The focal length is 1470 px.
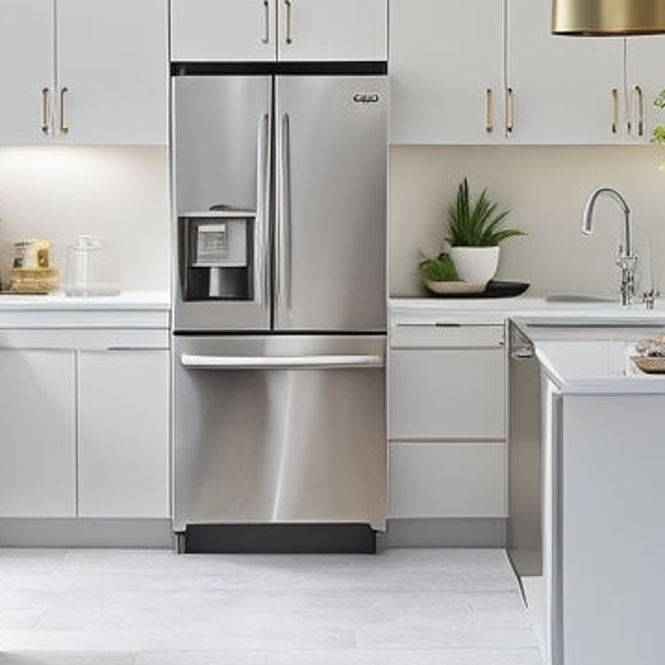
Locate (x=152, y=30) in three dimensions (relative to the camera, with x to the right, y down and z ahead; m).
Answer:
(-0.63, -1.06, 5.07)

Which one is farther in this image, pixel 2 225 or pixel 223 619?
pixel 2 225

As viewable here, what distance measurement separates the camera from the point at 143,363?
505 centimetres

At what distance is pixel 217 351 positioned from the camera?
4.98 m

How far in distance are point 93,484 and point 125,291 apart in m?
0.81

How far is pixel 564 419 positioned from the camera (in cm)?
346

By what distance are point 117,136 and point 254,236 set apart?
646 mm

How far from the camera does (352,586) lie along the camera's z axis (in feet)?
15.6

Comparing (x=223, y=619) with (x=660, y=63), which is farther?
(x=660, y=63)

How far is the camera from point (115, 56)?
5079 mm

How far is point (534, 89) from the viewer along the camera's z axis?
5.18m

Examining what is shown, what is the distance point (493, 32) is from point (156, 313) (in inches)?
60.6

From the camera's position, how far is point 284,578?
4.84 m

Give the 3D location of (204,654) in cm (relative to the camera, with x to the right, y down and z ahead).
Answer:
(-35, 88, 407)

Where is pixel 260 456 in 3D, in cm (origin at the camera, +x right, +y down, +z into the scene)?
(-25, 42, 502)

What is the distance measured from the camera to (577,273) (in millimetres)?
5642

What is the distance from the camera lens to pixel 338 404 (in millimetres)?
5016

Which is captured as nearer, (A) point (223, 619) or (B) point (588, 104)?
(A) point (223, 619)

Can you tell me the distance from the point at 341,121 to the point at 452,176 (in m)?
0.78

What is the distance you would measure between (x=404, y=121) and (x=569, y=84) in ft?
1.95

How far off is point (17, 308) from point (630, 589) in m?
2.42
